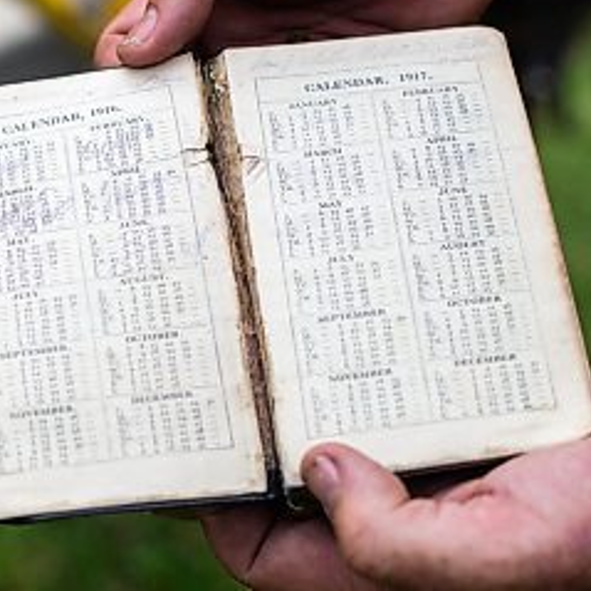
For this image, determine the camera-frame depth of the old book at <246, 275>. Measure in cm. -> The camera is 66.0cm from the old book at <246, 275>.
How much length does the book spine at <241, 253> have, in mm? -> Roughly 120mm at its longest.
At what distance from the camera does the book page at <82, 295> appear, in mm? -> 649mm.
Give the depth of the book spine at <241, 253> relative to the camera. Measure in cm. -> The camera is 66.1cm from the book spine at <241, 253>.
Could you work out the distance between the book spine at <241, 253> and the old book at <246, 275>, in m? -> Close to 0.006m.
